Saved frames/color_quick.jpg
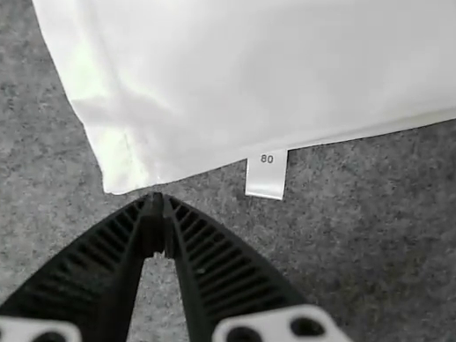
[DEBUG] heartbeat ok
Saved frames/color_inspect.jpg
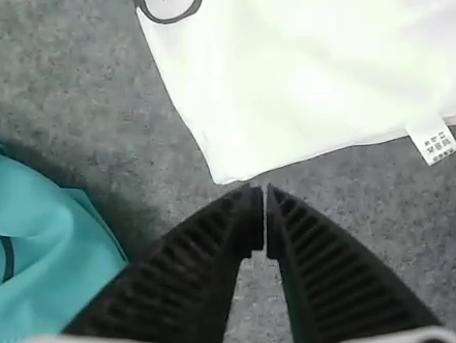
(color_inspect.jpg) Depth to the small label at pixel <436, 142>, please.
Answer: 18.2 centimetres
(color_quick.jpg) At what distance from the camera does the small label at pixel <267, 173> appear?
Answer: 15.7 centimetres
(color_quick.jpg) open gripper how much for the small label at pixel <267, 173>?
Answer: 1.5 centimetres
